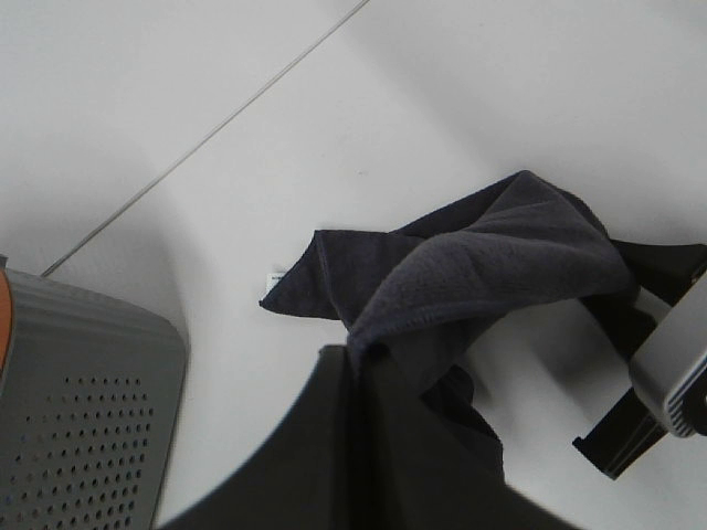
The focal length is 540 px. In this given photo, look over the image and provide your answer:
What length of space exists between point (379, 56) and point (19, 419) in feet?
1.154

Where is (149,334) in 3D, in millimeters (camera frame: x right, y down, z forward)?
(-145, 67, 395)

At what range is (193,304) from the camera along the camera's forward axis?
1.474 feet

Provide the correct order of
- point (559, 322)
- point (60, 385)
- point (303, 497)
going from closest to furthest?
point (303, 497) → point (60, 385) → point (559, 322)

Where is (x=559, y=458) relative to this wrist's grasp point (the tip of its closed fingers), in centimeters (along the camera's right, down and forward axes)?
(12.4, 9.8, 20.7)

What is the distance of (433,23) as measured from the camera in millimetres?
437

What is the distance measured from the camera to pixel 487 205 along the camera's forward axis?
372 mm

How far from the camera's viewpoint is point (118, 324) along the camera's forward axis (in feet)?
1.205

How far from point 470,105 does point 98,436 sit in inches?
13.34

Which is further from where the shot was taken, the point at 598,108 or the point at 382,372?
the point at 598,108

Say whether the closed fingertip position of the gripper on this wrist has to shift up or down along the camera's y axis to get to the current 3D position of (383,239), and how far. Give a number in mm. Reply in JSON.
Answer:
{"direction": "up", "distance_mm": 33}

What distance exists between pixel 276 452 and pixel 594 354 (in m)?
0.306

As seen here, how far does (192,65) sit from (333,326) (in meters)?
0.290

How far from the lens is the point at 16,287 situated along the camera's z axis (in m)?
0.294

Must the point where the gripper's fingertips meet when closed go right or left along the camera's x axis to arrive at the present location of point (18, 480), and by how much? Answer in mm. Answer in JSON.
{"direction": "left", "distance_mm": 177}

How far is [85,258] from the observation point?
0.503 meters

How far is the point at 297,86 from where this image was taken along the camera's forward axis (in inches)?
18.45

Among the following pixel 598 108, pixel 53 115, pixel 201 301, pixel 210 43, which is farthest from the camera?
pixel 53 115

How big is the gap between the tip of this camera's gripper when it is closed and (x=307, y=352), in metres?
0.288

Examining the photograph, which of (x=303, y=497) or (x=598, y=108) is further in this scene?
(x=598, y=108)

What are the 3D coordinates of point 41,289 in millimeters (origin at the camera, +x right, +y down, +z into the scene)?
(-181, 29, 322)

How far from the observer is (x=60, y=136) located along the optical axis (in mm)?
556

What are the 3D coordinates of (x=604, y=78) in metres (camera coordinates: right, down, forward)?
(0.174, -0.111, 0.377)

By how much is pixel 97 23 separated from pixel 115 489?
463 millimetres

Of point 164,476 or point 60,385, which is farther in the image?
point 164,476

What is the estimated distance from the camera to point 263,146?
46.6 cm

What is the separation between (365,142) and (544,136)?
0.437ft
